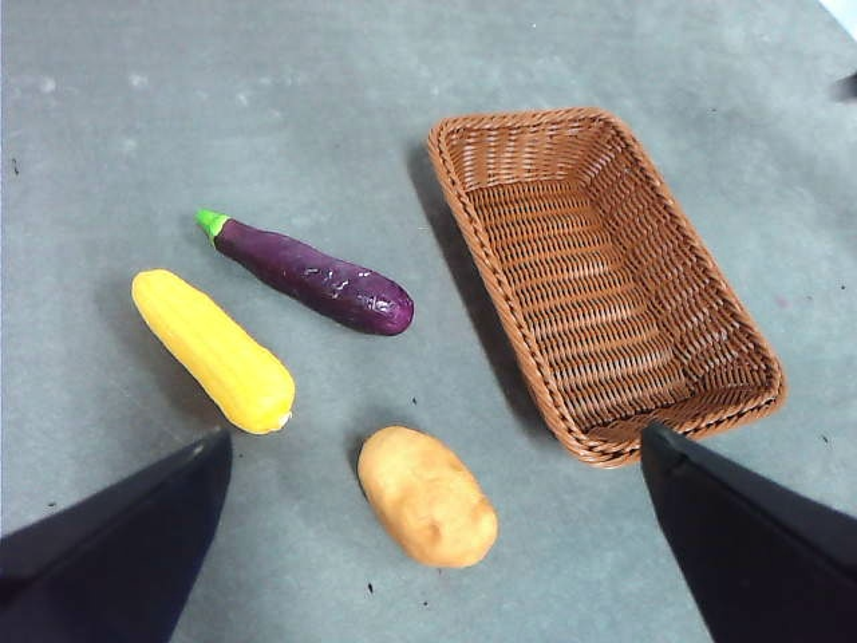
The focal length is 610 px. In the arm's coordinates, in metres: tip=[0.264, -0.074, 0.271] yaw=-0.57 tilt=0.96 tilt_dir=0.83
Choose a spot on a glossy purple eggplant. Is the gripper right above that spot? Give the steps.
Glossy purple eggplant: pixel (309, 273)
Where the gripper would land: (330, 619)
Offset right in the image ≈ -0.037 m
Offset up in the image ≈ 0.206 m
Image right, in the arm's axes = (cos(yaw), sin(yaw)) = (cos(-0.57), sin(-0.57)) = (0.842, -0.540)
Image up, in the arm's axes = (-sin(yaw), cos(yaw)) = (0.540, 0.842)
Move = offset right * image right + offset up * image up = -0.037 * (0.842, -0.540) + 0.206 * (0.540, 0.842) = (0.080, 0.193) m
New position = tip + move = (0.264, -0.074) + (0.080, 0.193) = (0.344, 0.119) m
Length of the move = sqrt(0.080^2 + 0.193^2) = 0.209 m
Lined up (within 0.02 m)? 0.209 >= 0.02, so no
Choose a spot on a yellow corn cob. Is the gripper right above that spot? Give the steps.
Yellow corn cob: pixel (213, 348)
Where the gripper would land: (330, 619)
Offset right in the image ≈ -0.086 m
Offset up in the image ≈ 0.138 m
Image right, in the arm's axes = (cos(yaw), sin(yaw)) = (cos(-0.57), sin(-0.57)) = (0.842, -0.540)
Image up, in the arm's axes = (-sin(yaw), cos(yaw)) = (0.540, 0.842)
Move = offset right * image right + offset up * image up = -0.086 * (0.842, -0.540) + 0.138 * (0.540, 0.842) = (0.002, 0.163) m
New position = tip + move = (0.264, -0.074) + (0.002, 0.163) = (0.266, 0.089) m
Length of the move = sqrt(0.002^2 + 0.163^2) = 0.163 m
Lined up (within 0.02 m)? 0.163 >= 0.02, so no
